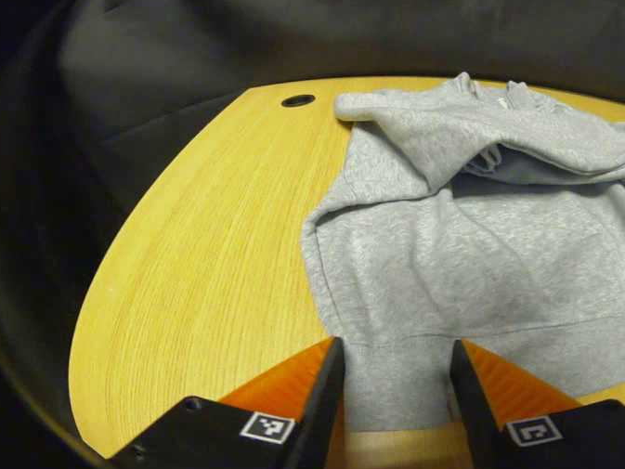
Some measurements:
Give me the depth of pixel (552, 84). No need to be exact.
0.38 m

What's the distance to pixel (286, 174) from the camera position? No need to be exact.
0.28 m

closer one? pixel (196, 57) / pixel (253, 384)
pixel (253, 384)

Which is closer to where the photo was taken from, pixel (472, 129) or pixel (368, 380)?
pixel (368, 380)

